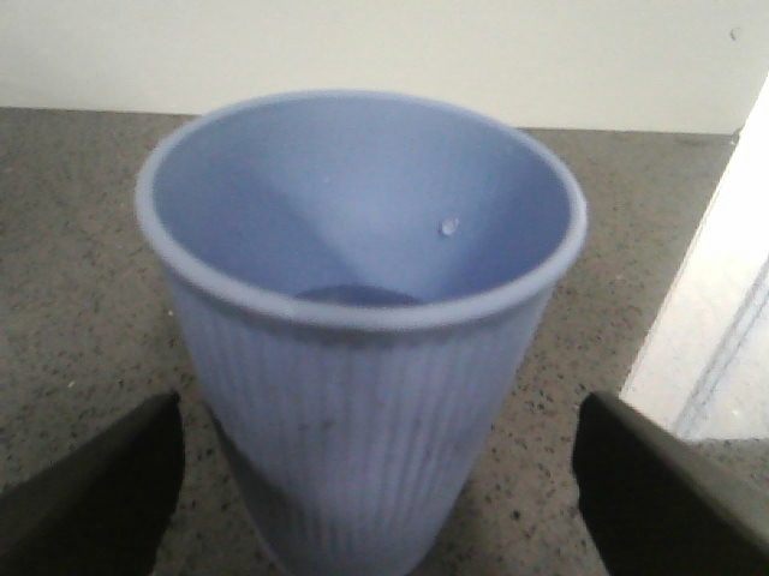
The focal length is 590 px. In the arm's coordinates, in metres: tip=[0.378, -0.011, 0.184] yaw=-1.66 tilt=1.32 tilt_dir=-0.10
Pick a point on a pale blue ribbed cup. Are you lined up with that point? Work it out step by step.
Pale blue ribbed cup: at (367, 249)
Going straight down, the gripper lands at: (389, 517)
Offset right in the picture: about -0.005 m
Offset up in the picture: about 0.060 m
Picture right, in the arm's axes = (cos(yaw), sin(yaw)) = (cos(-1.66), sin(-1.66)) = (-0.089, -0.996)
Picture up, in the arm's axes = (-sin(yaw), cos(yaw)) = (0.996, -0.089)
Move = offset right * picture right + offset up * picture up = -0.005 * (-0.089, -0.996) + 0.060 * (0.996, -0.089) = (0.060, 0.000) m
New position = tip + move = (0.378, -0.011) + (0.060, 0.000) = (0.438, -0.011) m
Length of the move = sqrt(0.060^2 + 0.000^2) = 0.060 m
Lined up (within 0.02 m)? 0.060 >= 0.02, so no
